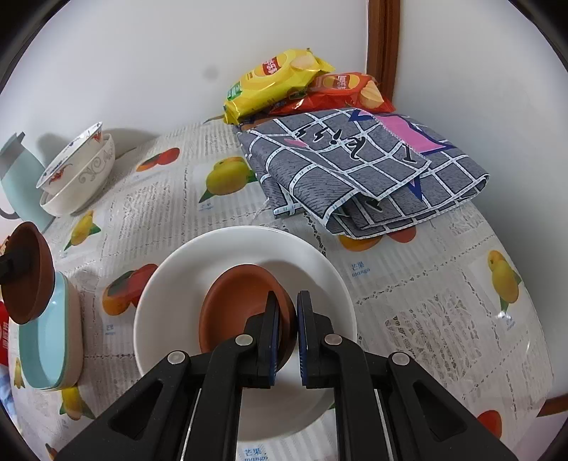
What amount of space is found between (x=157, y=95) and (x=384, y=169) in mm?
435

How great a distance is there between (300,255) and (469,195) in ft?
0.750

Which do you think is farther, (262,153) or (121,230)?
(121,230)

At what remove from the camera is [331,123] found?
230 millimetres

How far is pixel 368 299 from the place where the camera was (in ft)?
0.520

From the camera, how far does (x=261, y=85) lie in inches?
10.49

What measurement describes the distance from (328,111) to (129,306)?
12.41 inches

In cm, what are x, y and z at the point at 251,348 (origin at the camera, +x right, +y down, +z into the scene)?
(-1.4, 4.0, 7.4)

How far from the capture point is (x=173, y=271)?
0.122 meters

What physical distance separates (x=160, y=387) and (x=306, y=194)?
13.8cm

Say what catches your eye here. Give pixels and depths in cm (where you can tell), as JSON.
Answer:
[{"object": "white plate", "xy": [198, 269], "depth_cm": 13.1}, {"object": "smaller brown dish", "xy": [234, 312], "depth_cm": 12.0}, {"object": "blue plate", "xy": [46, 351]}]

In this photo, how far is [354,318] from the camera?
9.7cm

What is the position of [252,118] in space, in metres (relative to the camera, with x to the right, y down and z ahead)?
(-0.059, -0.203, 0.315)

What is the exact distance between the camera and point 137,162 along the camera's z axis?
0.308 metres

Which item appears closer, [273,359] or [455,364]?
[273,359]

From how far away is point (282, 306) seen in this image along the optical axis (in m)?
0.101

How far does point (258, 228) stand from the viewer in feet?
0.426

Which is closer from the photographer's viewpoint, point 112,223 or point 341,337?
point 341,337
